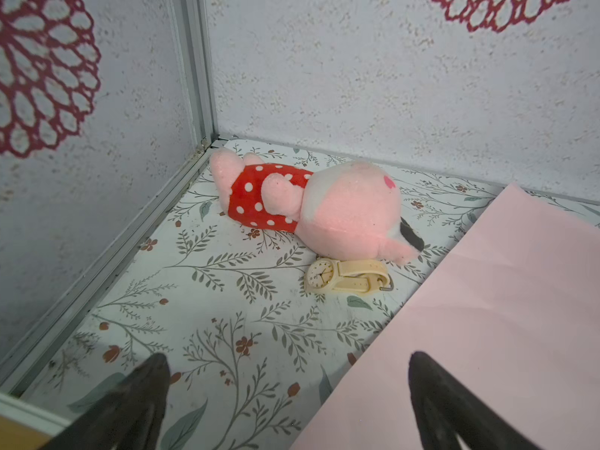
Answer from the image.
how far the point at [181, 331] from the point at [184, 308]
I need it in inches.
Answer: 0.7 inches.
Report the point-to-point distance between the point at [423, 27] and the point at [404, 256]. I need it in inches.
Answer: 12.0 inches.
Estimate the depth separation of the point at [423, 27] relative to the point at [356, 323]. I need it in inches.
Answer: 4.4 inches.
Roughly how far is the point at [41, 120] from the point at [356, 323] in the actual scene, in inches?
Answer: 12.6 inches.
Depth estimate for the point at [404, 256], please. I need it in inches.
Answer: 8.2 inches.
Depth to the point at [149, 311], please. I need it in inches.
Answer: 8.3 inches.
